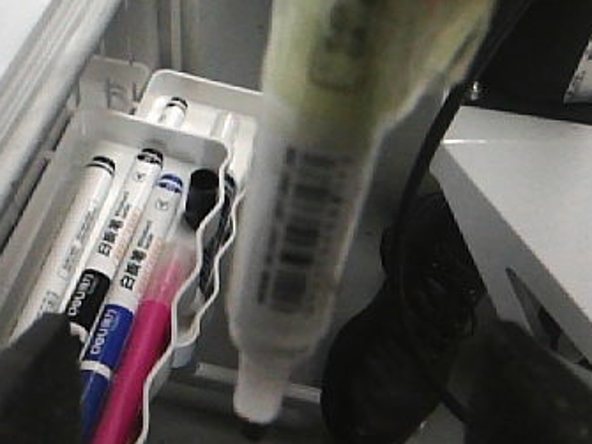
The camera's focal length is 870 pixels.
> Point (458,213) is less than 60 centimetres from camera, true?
Yes.
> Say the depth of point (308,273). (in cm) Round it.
Estimated at 11 centimetres.
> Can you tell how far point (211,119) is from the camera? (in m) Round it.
Around 0.56 metres.
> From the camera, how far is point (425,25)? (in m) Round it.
Point (425,25) sits about 0.09 metres away.
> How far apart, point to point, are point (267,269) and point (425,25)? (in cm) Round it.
4 centimetres
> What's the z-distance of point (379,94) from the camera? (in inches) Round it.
Looks like 4 inches.
